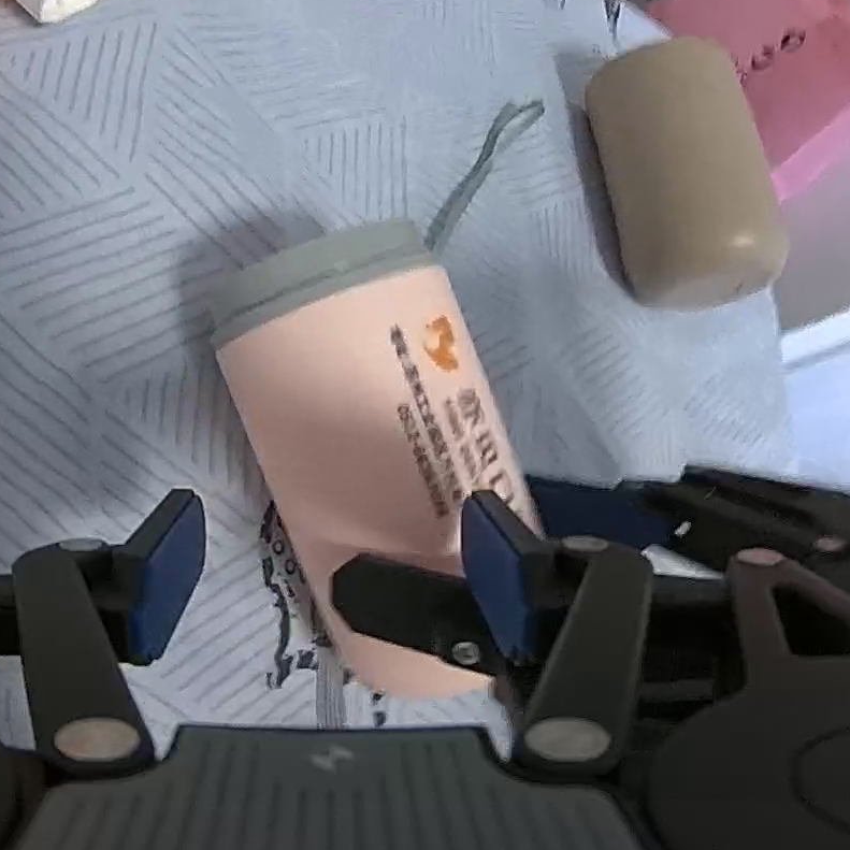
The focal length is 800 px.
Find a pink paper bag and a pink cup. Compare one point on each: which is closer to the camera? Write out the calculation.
Pink paper bag: at (815, 76), depth ≈ 76.8 cm
Pink cup: at (344, 348), depth ≈ 17.9 cm
Depths: 17.9 < 76.8
Closer: pink cup
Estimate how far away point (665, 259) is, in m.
0.31
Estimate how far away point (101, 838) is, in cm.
4.8
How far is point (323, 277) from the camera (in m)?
0.18
